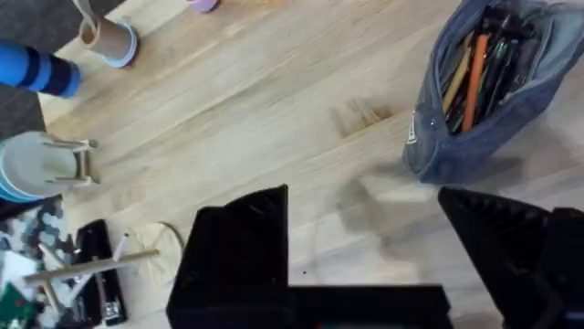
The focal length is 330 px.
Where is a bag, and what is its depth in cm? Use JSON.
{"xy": [484, 92], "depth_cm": 37.0}
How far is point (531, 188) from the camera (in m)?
0.383
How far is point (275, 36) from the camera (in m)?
0.509
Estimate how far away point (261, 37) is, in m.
0.517
